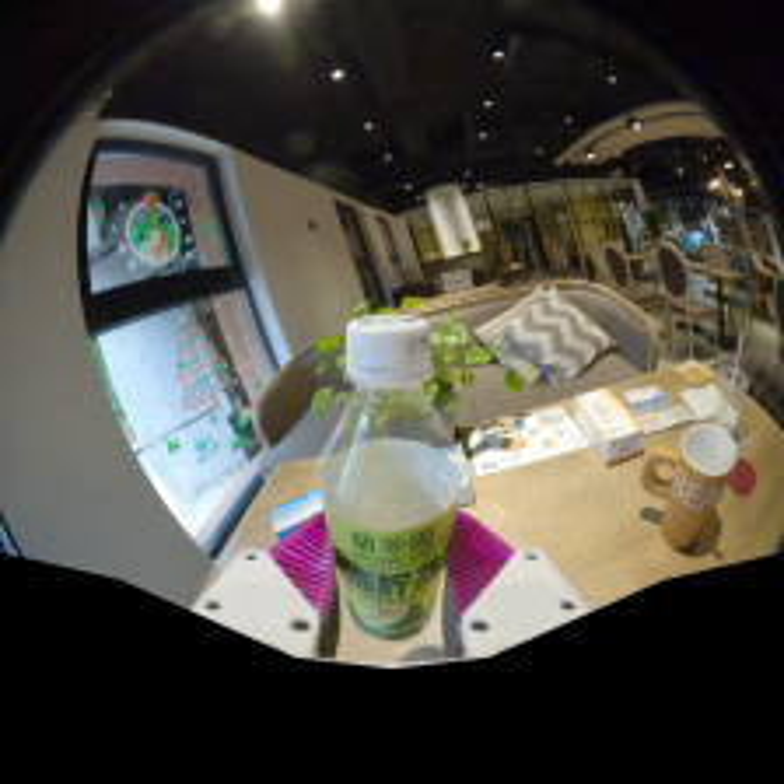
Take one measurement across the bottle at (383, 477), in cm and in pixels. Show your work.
True span ≈ 4.4 cm
Edges: (324, 489), (454, 463)
Span in the image = √((454 - 324)² + (489 - 463)²) = 133 px
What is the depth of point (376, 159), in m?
3.389
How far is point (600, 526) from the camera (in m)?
0.293
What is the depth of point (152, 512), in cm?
65.1
